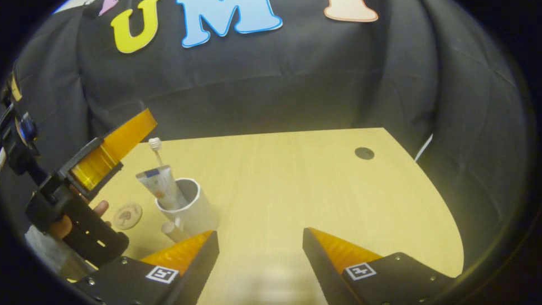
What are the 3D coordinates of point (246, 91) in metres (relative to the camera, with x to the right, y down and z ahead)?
(-0.078, -0.222, 0.544)

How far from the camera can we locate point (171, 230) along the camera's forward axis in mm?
177

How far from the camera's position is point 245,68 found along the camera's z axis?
0.499m

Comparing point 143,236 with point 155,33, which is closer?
point 143,236

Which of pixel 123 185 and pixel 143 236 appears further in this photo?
pixel 123 185

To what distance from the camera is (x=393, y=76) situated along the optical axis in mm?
427

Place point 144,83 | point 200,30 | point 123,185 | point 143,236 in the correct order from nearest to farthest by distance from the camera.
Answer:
point 143,236 < point 123,185 < point 200,30 < point 144,83

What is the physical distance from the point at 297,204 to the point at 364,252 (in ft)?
0.771

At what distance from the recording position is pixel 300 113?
56.3 cm

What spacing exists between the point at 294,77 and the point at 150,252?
616 millimetres

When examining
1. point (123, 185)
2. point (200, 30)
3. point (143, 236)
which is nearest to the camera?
point (143, 236)

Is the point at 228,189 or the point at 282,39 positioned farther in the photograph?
the point at 282,39

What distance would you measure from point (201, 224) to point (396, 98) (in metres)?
0.667

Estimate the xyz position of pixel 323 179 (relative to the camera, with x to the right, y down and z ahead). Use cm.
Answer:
(11.3, 6.6, 37.4)

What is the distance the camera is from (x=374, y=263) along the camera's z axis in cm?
6.8

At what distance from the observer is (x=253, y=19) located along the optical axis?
0.399m

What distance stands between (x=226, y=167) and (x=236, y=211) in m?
0.158

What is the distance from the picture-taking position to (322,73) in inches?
18.74

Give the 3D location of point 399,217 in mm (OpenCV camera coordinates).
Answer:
(242, 138, 250)

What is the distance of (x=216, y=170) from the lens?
0.440 m

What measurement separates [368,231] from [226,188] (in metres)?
0.302

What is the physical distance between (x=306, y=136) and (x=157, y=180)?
1.481ft

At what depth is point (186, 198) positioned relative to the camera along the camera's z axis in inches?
11.47
